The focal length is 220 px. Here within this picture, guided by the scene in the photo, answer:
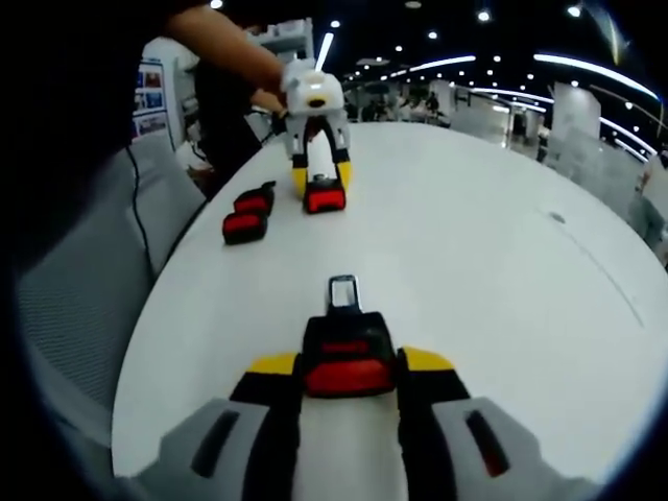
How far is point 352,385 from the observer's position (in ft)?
0.308

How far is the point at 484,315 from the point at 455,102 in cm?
614.6

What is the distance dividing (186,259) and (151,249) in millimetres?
72

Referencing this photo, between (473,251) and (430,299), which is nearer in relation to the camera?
(430,299)

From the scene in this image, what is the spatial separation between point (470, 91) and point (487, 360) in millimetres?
6322

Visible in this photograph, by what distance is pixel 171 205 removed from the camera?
0.934 feet

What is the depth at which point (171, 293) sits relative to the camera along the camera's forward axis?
17.8cm

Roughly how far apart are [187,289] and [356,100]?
19.816ft

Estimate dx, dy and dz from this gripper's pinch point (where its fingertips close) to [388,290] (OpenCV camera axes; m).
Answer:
(0.034, -0.034, 0.044)

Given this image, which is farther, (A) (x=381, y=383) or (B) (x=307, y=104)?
(B) (x=307, y=104)

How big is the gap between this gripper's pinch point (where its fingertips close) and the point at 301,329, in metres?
0.040

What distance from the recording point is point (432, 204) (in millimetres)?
284

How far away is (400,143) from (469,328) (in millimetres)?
681

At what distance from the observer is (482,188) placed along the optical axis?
336mm

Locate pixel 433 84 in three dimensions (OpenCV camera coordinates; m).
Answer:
(2.363, -4.383, 3.984)

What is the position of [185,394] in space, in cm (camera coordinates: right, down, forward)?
(-10.7, 9.5, 10.0)

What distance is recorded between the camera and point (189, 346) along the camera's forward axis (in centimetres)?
13.2

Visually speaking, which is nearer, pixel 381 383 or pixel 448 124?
pixel 381 383

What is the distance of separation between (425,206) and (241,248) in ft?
0.783

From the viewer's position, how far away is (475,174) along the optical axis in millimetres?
400

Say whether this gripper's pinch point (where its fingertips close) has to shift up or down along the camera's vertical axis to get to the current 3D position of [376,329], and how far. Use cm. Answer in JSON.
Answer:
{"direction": "up", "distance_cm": 2.2}

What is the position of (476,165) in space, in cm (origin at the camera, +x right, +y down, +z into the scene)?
(35.2, -23.5, 46.0)

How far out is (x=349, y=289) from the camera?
0.539 feet

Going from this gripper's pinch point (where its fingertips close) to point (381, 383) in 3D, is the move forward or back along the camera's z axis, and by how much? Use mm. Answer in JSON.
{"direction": "back", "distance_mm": 31}

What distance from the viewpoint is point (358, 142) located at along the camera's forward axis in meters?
0.690

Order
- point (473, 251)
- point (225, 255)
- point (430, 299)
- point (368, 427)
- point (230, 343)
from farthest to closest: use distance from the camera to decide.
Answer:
point (225, 255) → point (473, 251) → point (430, 299) → point (230, 343) → point (368, 427)

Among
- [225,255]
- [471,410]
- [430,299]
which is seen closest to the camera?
[471,410]
